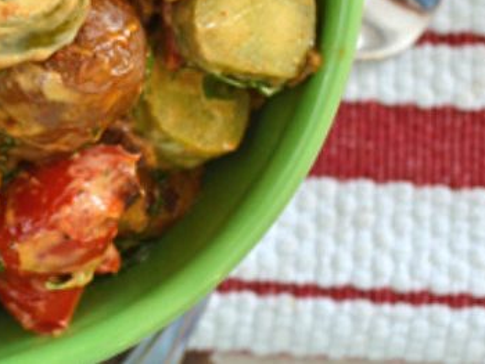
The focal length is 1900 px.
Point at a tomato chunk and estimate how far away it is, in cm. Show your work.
Position in the image: (57, 234)
Endpoints: (10, 312), (112, 147)
Span in the image = √((112 − 10)² + (312 − 147)²) = 194 px
Actual span ≈ 3.2 cm
Distance from the camera = focal length × actual span / span in the image = 1900 × 3.2 / 194 = 31.3 cm
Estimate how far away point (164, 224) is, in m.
0.34
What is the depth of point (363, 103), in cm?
44.0
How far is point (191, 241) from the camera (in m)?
0.33
